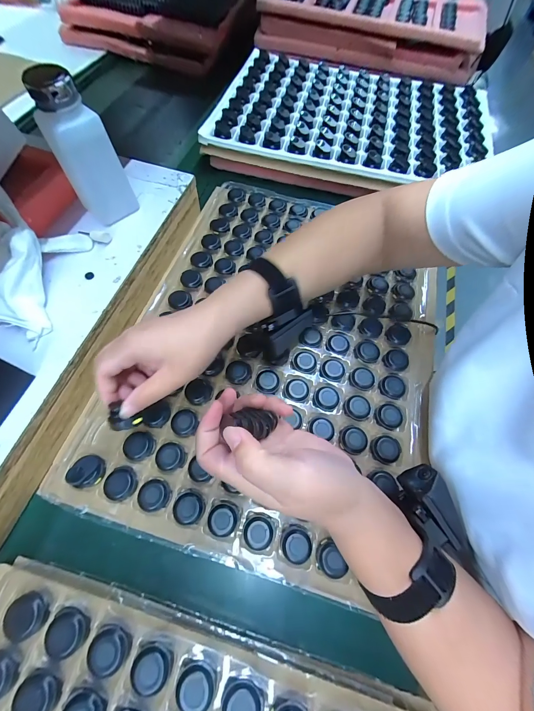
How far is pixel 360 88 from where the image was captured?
53.4 centimetres

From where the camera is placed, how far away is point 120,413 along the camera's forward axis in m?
0.242

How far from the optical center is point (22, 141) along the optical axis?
353 millimetres

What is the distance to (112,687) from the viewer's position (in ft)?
0.677

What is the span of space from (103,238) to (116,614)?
0.378 m

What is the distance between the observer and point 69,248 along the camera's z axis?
328mm

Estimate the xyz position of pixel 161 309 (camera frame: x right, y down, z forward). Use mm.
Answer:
(-140, -61, 369)

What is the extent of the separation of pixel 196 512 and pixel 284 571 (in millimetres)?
98

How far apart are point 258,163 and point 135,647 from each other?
24.75 inches

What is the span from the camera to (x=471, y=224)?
0.235 meters

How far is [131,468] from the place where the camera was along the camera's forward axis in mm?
286

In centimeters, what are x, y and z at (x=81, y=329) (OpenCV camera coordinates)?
(-19.4, -2.7, 29.1)

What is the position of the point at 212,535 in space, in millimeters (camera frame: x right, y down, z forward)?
(-52, 171, 263)

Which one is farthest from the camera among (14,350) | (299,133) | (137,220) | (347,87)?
(347,87)

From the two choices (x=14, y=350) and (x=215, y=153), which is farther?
(x=215, y=153)

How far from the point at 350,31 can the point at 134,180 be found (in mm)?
585

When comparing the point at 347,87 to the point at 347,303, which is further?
the point at 347,87

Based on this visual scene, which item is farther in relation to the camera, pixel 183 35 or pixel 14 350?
pixel 183 35

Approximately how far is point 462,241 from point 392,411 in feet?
0.600

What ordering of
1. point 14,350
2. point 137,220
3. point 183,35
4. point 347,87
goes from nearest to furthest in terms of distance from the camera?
1. point 14,350
2. point 137,220
3. point 347,87
4. point 183,35

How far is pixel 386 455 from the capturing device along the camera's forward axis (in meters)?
0.299

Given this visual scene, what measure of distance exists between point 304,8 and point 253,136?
370mm

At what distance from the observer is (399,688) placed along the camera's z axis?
23.2 cm
